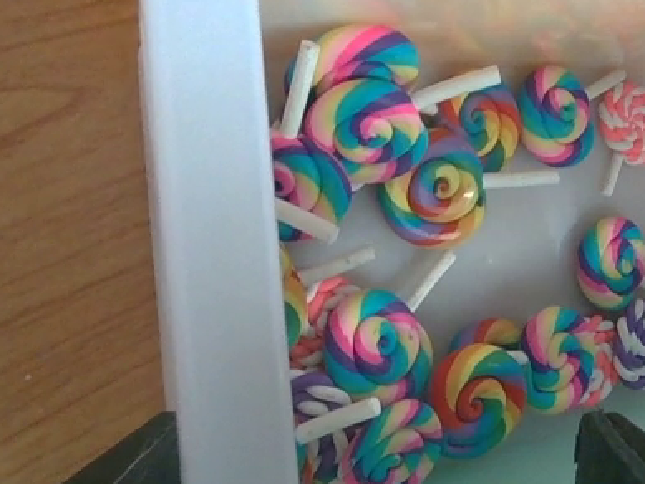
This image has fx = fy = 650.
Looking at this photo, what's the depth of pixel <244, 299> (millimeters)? Approx. 69 millimeters.
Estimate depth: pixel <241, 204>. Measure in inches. Approx. 2.7 inches.
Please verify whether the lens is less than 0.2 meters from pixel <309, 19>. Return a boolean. True
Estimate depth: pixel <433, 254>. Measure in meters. Approx. 0.146 meters.
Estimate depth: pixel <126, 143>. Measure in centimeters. Approx. 12.7 centimeters.
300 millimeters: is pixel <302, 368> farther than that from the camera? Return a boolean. False
